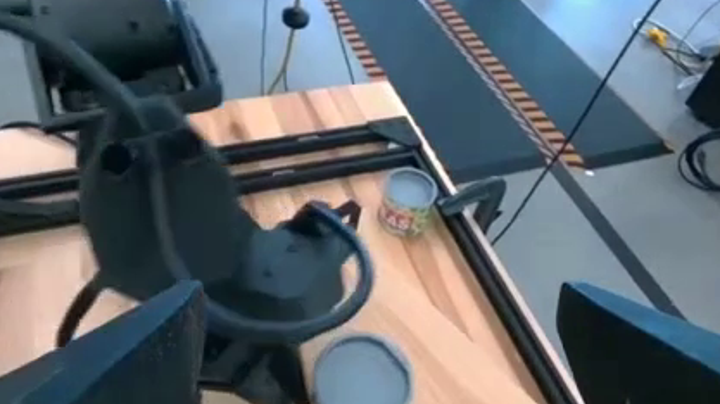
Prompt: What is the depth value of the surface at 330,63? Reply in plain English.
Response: The scene depth at the surface at 330,63 is 2.27m.

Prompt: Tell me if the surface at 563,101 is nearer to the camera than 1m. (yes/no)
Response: No.

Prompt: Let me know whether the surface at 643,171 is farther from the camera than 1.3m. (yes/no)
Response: Yes.

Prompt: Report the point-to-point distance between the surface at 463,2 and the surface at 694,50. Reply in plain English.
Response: In the real scene, the surface at 463,2 and the surface at 694,50 are separated by 1.12m, point to point.

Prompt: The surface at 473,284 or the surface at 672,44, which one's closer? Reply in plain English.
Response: Looking at the surface at 672,44 and the surface at 473,284, what sits nearer the lens is the surface at 473,284.

